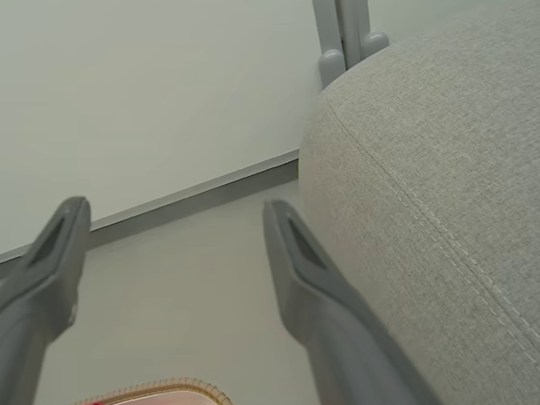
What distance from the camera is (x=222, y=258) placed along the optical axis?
2.562 ft

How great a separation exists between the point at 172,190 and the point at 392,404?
2.508 ft

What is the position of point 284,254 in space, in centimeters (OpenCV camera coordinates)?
(0.3, 1.1, 9.1)

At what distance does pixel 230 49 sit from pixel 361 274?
454mm

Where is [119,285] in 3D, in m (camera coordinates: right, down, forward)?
(-0.283, 0.160, 0.780)

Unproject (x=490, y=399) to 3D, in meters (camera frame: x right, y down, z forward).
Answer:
(0.107, 0.098, 0.238)

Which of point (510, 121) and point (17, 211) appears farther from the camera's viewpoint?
point (17, 211)

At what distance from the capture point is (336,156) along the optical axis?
0.394m

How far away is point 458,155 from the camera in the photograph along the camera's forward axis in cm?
30.8

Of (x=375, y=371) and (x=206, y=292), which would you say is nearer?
(x=375, y=371)

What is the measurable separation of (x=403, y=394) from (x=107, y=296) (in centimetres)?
78.4

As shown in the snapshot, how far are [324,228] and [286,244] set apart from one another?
1.086 feet

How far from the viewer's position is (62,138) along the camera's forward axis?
0.681 m

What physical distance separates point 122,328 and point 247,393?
0.253 metres

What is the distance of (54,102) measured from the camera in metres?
0.642

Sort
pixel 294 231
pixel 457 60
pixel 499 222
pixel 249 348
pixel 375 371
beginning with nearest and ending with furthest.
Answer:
1. pixel 375 371
2. pixel 294 231
3. pixel 499 222
4. pixel 457 60
5. pixel 249 348

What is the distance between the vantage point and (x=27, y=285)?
0.239 feet

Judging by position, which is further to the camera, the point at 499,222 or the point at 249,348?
the point at 249,348

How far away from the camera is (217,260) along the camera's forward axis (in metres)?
0.780

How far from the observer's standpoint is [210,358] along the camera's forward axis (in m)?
0.634

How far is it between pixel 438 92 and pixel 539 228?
5.48 inches

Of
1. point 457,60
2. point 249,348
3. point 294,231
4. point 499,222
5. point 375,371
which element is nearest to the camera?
point 375,371

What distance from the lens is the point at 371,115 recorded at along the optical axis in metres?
0.380
